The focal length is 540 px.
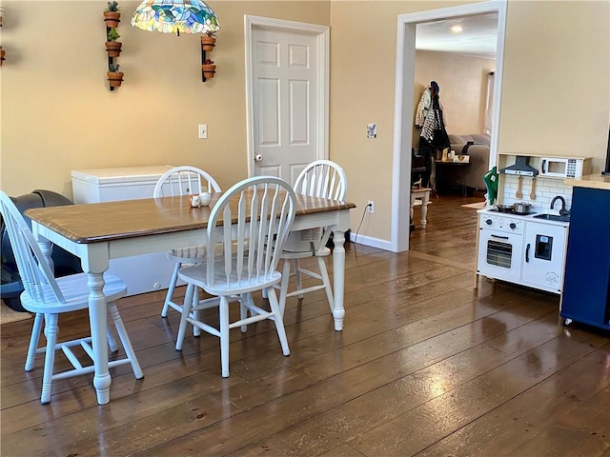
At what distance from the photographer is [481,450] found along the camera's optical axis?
6.59ft

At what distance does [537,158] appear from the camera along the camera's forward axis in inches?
148

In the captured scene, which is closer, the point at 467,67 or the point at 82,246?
the point at 82,246

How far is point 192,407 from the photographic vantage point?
230 centimetres

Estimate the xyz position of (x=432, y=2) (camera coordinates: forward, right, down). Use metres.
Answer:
(4.40, 1.04, -1.85)

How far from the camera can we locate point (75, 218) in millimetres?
2506

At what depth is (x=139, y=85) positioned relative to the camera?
4.10 metres

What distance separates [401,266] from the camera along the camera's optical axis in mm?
4508

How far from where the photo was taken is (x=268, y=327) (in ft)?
10.4

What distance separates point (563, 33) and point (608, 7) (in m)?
0.29

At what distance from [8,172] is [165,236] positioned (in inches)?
76.5

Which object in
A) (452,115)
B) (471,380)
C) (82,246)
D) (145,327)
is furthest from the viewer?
(452,115)

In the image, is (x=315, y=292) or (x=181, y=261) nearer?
(x=181, y=261)

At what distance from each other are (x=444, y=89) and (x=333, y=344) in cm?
759

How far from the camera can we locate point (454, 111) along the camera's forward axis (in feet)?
31.9

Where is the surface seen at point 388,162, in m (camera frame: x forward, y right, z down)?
(4.93, 0.76, -0.61)

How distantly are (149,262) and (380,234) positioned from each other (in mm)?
2286

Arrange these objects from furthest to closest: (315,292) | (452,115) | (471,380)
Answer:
(452,115) > (315,292) > (471,380)

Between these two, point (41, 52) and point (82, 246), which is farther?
point (41, 52)

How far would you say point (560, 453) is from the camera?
2.00 metres

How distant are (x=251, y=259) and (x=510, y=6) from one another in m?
2.76

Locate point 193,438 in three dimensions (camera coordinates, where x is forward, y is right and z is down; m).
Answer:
(2.08, -0.43, 0.81)

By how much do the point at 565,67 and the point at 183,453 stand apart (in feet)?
10.9
